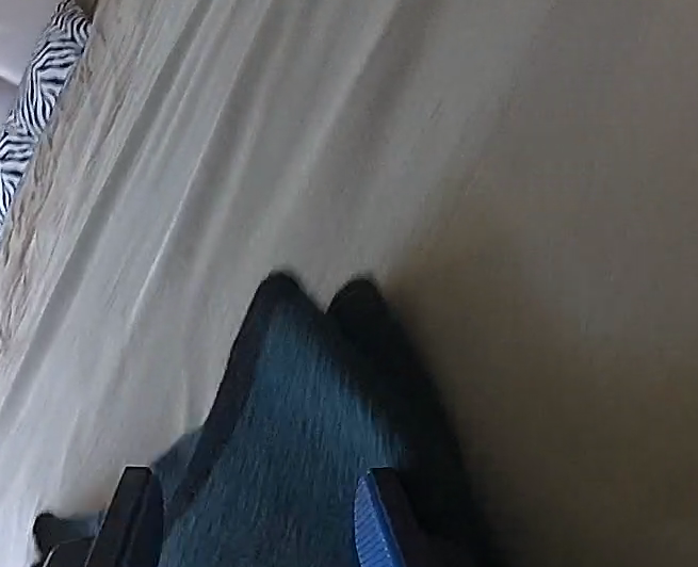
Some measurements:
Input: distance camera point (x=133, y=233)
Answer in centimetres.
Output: 44.5
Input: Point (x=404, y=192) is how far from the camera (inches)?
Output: 7.8
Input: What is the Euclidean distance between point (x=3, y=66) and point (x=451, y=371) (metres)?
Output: 1.707
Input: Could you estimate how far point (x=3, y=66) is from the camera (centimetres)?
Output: 148.8
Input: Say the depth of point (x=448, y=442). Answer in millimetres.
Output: 149
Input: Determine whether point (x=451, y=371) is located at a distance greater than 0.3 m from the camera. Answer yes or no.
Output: no
